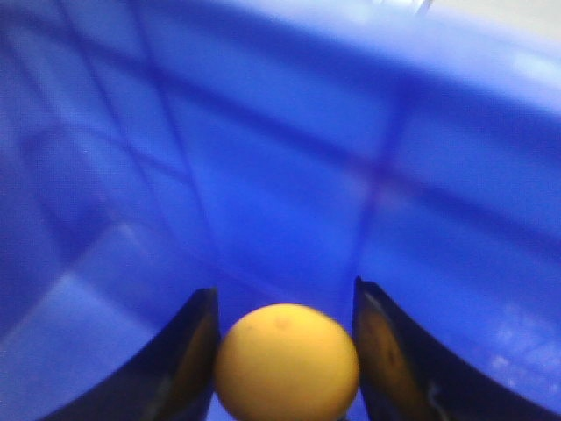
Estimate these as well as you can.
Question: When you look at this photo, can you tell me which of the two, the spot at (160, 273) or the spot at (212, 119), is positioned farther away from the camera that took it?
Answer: The spot at (160, 273).

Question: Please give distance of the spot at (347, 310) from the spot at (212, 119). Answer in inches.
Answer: Approx. 3.8 in.

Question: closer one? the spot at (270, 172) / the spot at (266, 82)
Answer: The spot at (266, 82).

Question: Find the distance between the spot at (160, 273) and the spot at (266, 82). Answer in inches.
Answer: Approx. 5.7 in.

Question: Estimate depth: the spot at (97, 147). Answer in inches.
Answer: Approx. 7.1 in.

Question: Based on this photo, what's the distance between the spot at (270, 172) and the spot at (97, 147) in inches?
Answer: Approx. 3.6 in.

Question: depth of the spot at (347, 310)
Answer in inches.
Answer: Approx. 6.8 in.

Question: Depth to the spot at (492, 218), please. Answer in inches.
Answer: Approx. 3.6 in.

